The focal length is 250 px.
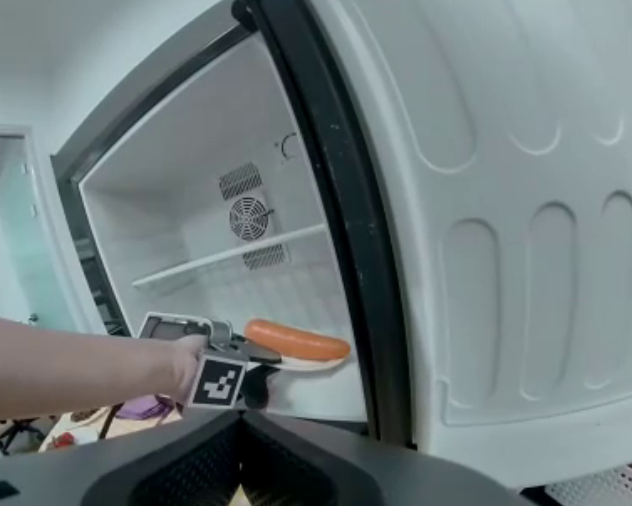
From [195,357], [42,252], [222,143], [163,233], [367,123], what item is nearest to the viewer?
[367,123]

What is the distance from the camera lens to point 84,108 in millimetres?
997

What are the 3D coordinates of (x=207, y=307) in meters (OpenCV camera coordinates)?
(-0.237, 0.118, 0.515)

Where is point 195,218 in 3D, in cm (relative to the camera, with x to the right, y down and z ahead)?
(-24.2, -7.7, 48.5)

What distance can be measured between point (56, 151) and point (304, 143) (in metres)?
1.99

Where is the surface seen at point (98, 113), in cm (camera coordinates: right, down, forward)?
(-112.3, -84.6, 102.0)

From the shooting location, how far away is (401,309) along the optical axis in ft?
0.55

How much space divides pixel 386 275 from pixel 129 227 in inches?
16.93

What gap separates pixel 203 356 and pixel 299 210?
0.28 metres

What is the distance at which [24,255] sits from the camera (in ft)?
3.54

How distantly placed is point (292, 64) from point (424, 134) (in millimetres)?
90

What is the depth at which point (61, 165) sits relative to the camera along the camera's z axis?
121.9cm

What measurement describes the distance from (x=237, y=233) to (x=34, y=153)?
1774 mm

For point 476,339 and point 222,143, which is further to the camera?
point 222,143

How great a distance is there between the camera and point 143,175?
0.35m

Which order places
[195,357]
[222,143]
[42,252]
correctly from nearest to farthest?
[195,357], [222,143], [42,252]

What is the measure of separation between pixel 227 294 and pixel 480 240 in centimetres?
46.3

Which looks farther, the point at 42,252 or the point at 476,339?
the point at 42,252

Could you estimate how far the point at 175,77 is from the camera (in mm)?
214

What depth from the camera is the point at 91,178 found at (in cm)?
28.5

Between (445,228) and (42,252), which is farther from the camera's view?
(42,252)

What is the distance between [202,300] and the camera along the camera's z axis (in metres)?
0.51

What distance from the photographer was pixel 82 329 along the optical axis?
1.10 metres
